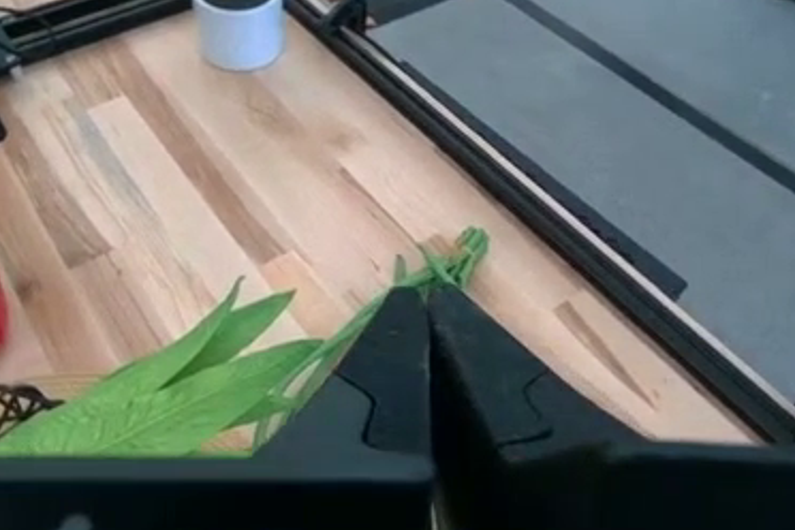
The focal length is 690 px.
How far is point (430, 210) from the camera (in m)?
0.65
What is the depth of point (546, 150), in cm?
203.1
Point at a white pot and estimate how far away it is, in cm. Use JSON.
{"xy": [240, 33], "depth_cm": 73.9}
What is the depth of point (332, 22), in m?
0.80
